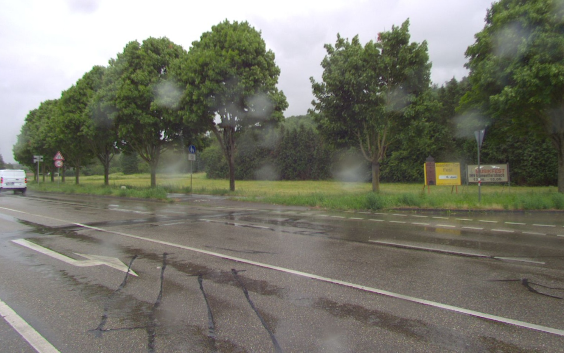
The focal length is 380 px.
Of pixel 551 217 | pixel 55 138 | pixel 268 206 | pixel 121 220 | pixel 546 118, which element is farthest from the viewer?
pixel 55 138

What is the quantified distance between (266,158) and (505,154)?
3589 centimetres

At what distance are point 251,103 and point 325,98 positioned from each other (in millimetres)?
4255

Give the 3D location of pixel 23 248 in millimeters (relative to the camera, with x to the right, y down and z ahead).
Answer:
(-5092, 1375, 7252)

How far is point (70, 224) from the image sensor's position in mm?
10634

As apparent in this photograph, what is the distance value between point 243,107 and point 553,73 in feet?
49.6

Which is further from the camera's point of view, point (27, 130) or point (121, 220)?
point (27, 130)

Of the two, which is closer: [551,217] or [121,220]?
[121,220]

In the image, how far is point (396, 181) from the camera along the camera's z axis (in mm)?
44978

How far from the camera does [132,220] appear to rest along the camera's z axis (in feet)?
40.2

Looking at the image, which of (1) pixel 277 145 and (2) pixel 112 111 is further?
(1) pixel 277 145

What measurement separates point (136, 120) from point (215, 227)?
19.7 meters

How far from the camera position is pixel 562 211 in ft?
46.6

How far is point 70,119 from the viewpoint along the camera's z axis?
33.8 metres

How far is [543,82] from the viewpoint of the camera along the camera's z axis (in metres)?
17.5

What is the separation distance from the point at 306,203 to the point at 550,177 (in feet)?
101

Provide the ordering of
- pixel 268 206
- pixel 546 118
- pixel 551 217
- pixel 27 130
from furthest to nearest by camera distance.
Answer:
pixel 27 130 → pixel 546 118 → pixel 268 206 → pixel 551 217

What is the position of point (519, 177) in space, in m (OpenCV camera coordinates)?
(23.17, 0.06, 38.04)

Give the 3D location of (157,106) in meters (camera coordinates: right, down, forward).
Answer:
(-8.06, -4.33, 23.88)

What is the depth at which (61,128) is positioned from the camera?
34.1 metres

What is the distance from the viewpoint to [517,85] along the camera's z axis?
19.9 meters

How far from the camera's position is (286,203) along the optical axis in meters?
17.7

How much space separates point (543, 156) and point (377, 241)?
2642 cm
